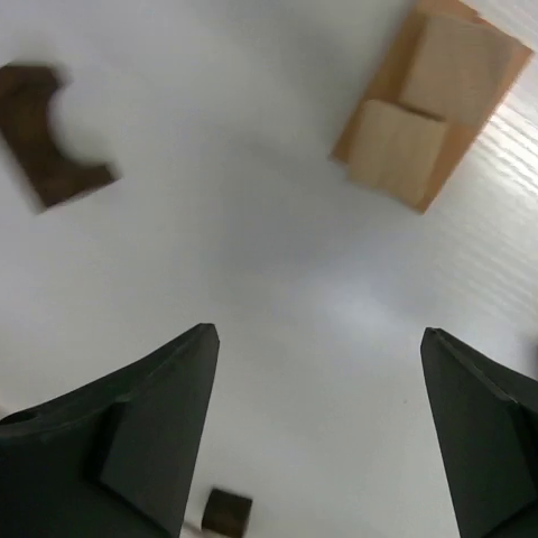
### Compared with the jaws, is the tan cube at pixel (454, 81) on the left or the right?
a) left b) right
b

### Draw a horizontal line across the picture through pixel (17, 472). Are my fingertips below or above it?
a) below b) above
b

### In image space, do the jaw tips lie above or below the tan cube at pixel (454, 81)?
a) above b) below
b

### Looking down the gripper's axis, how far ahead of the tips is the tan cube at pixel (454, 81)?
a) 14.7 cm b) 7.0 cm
b

